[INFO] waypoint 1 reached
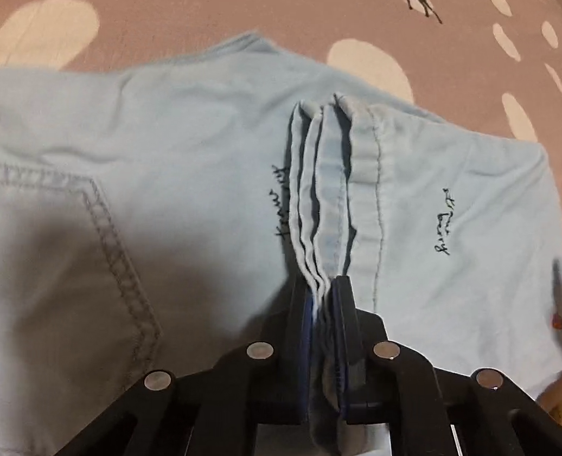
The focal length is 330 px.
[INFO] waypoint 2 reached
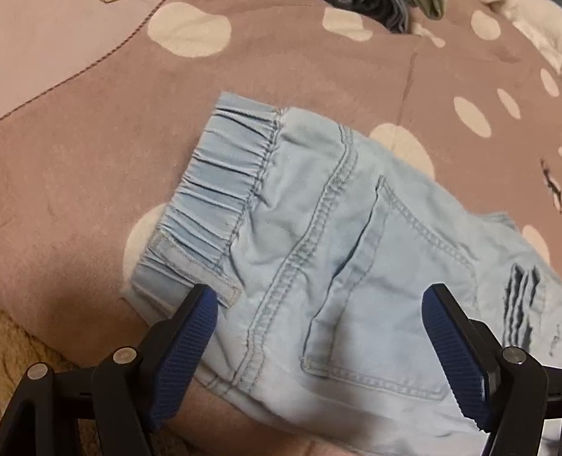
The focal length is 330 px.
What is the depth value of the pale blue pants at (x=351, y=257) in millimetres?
163
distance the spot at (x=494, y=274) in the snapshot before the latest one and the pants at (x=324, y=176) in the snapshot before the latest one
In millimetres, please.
123
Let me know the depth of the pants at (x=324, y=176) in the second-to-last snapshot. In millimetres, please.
140
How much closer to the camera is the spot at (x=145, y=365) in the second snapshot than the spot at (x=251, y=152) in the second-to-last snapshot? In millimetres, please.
57
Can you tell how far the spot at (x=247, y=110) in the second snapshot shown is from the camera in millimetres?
141
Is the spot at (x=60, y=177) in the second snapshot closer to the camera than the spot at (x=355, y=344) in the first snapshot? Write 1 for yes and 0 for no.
0
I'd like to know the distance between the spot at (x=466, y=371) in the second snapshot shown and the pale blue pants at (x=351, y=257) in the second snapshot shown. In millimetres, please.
94
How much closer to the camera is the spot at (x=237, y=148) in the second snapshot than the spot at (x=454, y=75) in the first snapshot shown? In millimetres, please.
96
